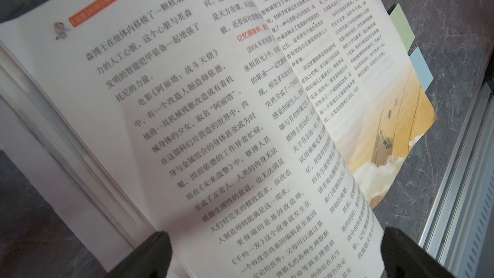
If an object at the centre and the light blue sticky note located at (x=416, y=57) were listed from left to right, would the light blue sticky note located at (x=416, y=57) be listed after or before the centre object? after
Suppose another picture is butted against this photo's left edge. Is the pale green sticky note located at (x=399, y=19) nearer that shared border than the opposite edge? no
